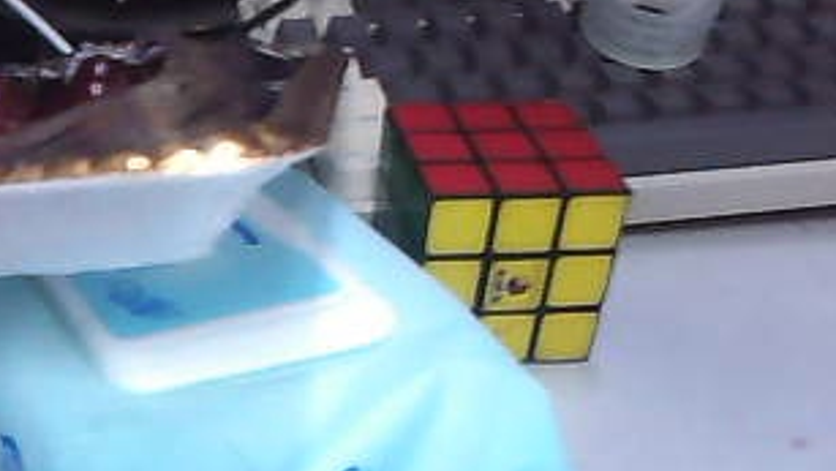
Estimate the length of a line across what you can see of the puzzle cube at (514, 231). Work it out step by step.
Physical size ≈ 6.1 cm
Endpoints: (396, 231), (619, 231)
Apparent size = 619 - 396 = 223 px
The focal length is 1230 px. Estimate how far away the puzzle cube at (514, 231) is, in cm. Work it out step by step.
Distance from the camera = focal length * physical size / apparent size = 1230 * 6.1 / 223 = 33.6 cm
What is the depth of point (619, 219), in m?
0.329
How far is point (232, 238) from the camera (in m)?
0.306
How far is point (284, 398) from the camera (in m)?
0.259
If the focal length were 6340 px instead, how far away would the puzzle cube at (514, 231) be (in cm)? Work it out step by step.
Distance from the camera = focal length * physical size / apparent size = 6340 * 6.1 / 223 = 173.4 cm
